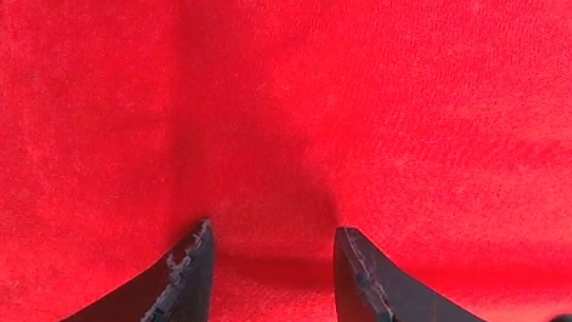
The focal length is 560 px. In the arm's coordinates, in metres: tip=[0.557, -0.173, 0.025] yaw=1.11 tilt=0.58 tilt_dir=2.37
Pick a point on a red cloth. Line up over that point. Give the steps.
Red cloth: at (123, 43)
Where the gripper would land: (273, 231)
Error right in the picture ~ -0.035 m
Error up in the picture ~ 0.052 m
Picture right, in the arm's axes = (cos(yaw), sin(yaw)) = (cos(1.11), sin(1.11)) = (0.445, 0.896)
Picture up, in the arm's axes = (-sin(yaw), cos(yaw)) = (-0.896, 0.445)
Move = error right * picture right + error up * picture up = -0.035 * (0.445, 0.896) + 0.052 * (-0.896, 0.445) = (-0.062, -0.008) m
Goal = tip + move = (0.557, -0.173) + (-0.062, -0.008) = (0.495, -0.181) m
Distance to move = sqrt((-0.062)**2 + (-0.008)**2) = 0.063 m
Lined up before moving (within 0.02 m)? 0.063 >= 0.02, so no
